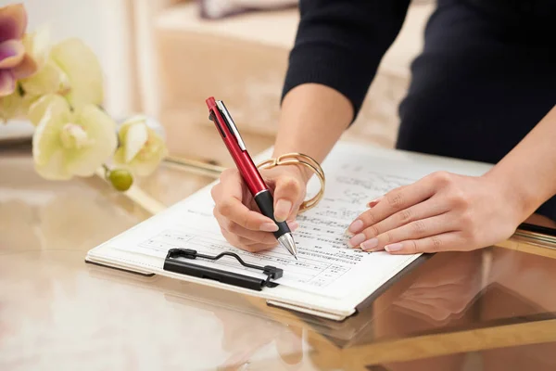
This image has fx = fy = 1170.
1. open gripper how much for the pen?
1.3 cm
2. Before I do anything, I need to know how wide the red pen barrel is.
1.1 cm
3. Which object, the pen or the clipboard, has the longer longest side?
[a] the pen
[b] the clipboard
b
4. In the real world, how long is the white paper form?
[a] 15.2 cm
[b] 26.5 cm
b
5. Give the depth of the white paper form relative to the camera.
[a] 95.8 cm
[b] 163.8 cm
a
